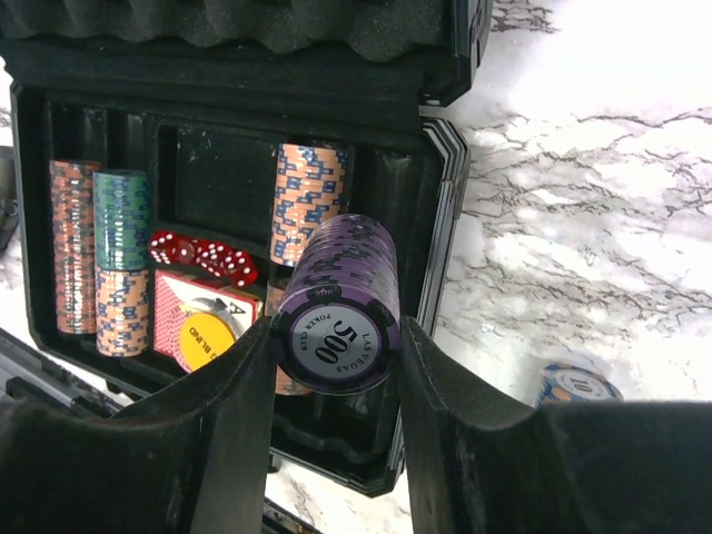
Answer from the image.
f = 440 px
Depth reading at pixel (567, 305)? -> Depth: 24.0 centimetres.
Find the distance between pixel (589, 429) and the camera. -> Close to 3.2 centimetres.
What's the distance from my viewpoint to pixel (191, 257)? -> Around 30.4 centimetres.
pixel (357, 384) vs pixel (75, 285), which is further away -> Pixel (75, 285) is further away.
